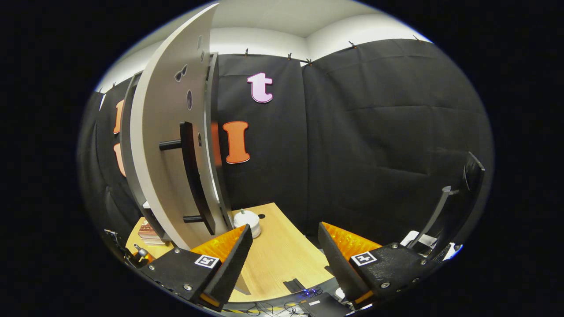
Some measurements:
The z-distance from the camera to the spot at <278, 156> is 26.9 centimetres.
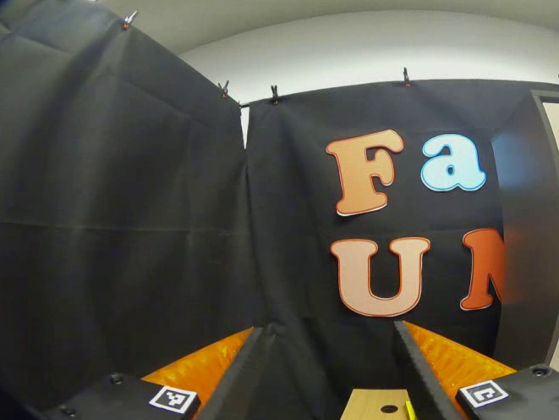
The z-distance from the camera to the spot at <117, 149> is 52.1 centimetres.
